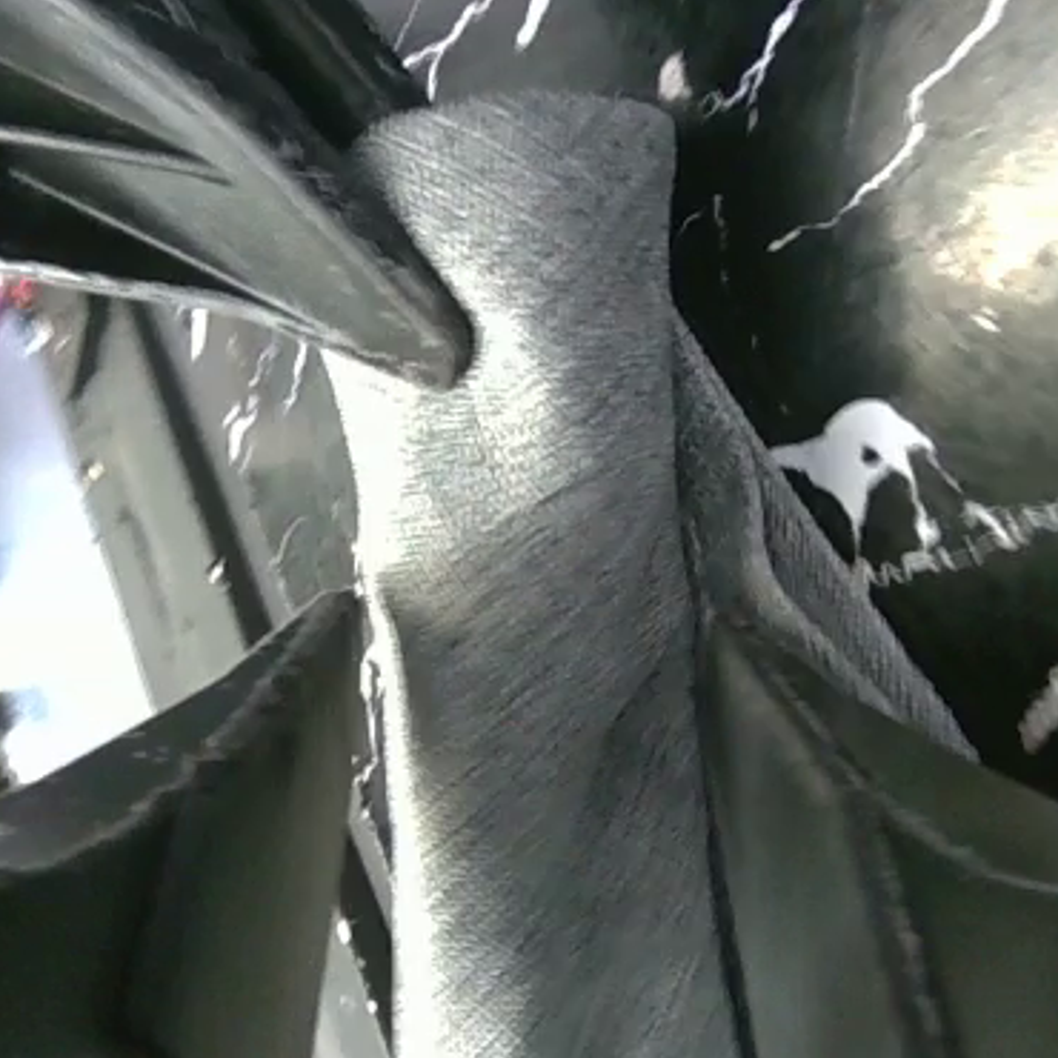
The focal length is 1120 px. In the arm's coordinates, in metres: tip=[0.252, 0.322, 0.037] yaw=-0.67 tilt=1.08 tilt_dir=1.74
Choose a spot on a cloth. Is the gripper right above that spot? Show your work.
Cloth: at (559, 510)
Going straight down, the gripper lands at: (521, 627)
Error right in the picture ~ 0.014 m
Error up in the picture ~ 0.020 m
Picture right, in the arm's axes = (cos(yaw), sin(yaw)) = (cos(-0.67), sin(-0.67)) = (0.784, -0.621)
Picture up, in the arm's axes = (-sin(yaw), cos(yaw)) = (0.621, 0.784)
Move = error right * picture right + error up * picture up = 0.014 * (0.784, -0.621) + 0.020 * (0.621, 0.784) = (0.023, 0.007) m
Target = tip + move = (0.252, 0.322) + (0.023, 0.007) = (0.275, 0.329) m
Distance to move = sqrt(0.023**2 + 0.007**2) = 0.024 m
Lined up (within 0.02 m)? 0.024 >= 0.02, so no
